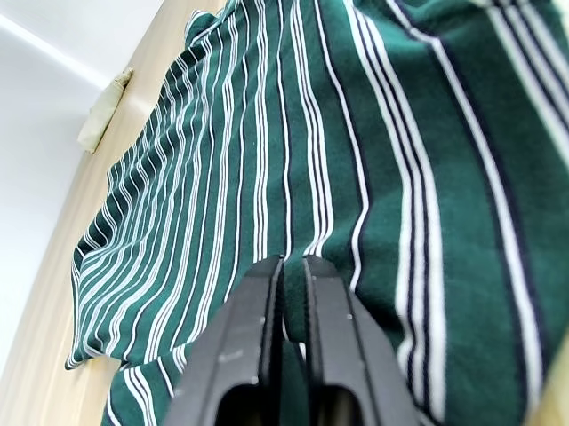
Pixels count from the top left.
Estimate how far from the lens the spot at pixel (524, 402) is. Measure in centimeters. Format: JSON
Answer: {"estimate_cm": 6}
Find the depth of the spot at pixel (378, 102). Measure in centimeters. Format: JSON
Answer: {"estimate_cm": 10}
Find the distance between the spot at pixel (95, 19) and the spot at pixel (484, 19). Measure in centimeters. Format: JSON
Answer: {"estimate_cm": 99}
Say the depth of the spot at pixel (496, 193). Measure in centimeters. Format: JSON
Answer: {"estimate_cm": 7}
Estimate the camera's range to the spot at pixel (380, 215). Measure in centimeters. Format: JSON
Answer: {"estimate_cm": 9}
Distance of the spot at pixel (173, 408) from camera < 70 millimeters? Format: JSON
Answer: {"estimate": true}
